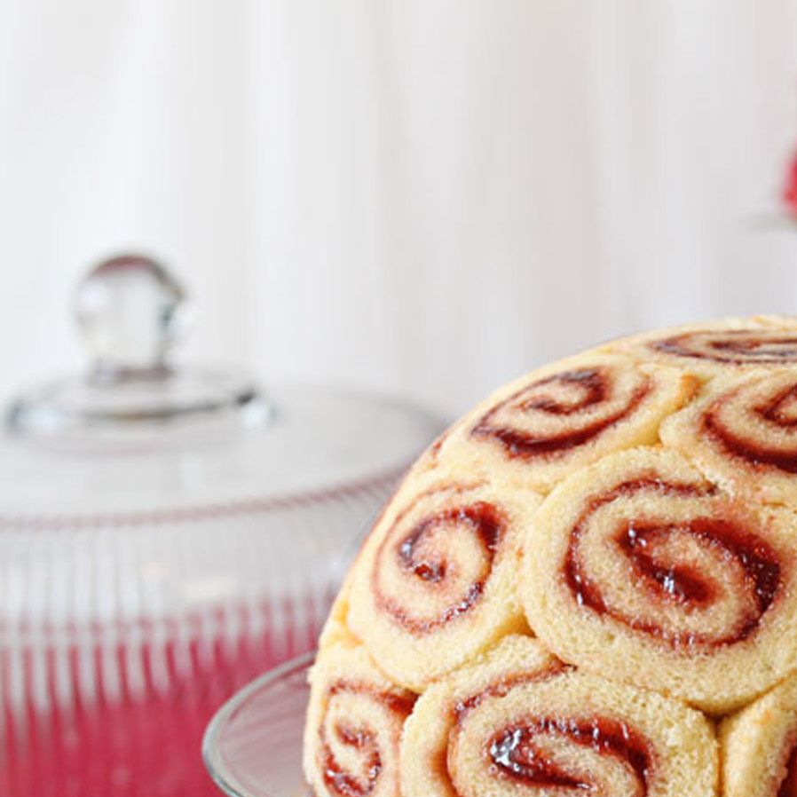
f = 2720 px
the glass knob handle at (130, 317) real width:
4.5 cm
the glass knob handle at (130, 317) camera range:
97.8 cm
